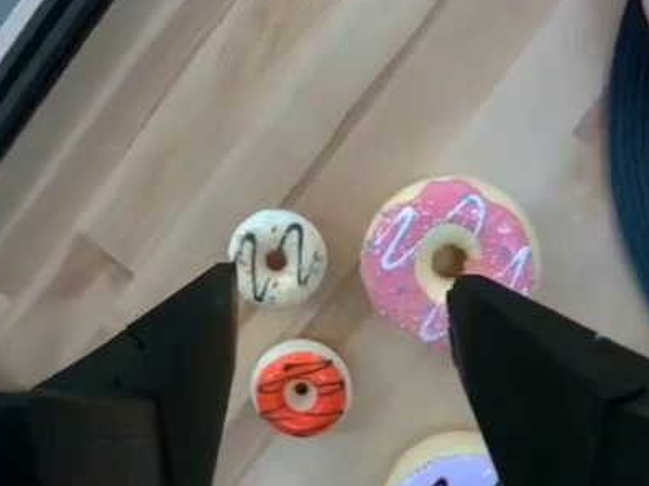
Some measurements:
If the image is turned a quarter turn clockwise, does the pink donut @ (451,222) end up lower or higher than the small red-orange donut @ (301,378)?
Lower
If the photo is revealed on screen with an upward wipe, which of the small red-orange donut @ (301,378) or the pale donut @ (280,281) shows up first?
The small red-orange donut
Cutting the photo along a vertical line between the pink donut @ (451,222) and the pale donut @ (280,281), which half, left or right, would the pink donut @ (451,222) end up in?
Right
